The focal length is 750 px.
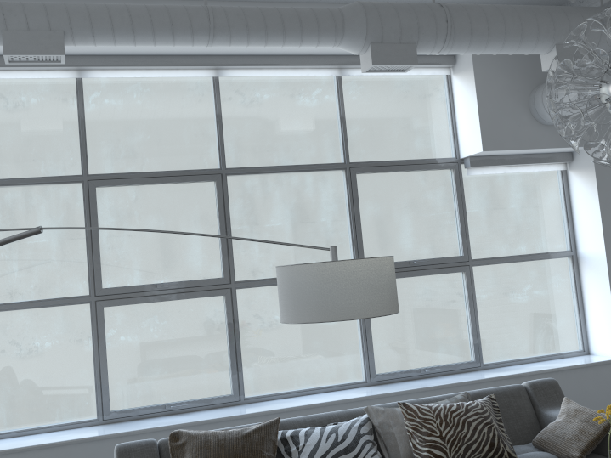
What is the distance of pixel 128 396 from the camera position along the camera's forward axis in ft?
59.7

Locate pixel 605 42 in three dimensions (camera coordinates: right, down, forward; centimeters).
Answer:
(196, -122, 491)

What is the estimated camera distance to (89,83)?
19913 mm

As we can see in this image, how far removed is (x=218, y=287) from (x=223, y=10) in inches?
72.5

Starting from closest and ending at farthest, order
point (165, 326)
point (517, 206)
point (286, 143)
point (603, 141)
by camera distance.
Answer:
point (603, 141)
point (165, 326)
point (286, 143)
point (517, 206)

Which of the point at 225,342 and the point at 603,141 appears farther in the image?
the point at 225,342

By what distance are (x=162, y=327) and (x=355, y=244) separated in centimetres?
1528

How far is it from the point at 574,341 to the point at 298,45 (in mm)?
25826

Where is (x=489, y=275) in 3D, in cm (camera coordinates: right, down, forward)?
(645, 163, 2660)

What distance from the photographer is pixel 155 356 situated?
1980 cm

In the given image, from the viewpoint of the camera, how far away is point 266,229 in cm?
2277

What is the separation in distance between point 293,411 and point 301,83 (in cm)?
2048

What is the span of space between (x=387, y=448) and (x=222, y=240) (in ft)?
6.05

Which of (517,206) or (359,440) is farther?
(517,206)

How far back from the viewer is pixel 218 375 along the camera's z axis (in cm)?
2089

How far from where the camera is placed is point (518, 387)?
173 inches

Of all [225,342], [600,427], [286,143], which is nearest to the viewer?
[600,427]

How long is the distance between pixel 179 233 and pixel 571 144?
4.79 ft

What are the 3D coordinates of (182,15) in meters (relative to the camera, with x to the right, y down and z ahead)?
(-0.67, -1.16, 4.03)

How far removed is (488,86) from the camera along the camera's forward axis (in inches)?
213

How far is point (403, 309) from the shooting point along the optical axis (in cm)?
2512

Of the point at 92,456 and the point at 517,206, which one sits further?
the point at 517,206

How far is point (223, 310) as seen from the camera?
21098 millimetres
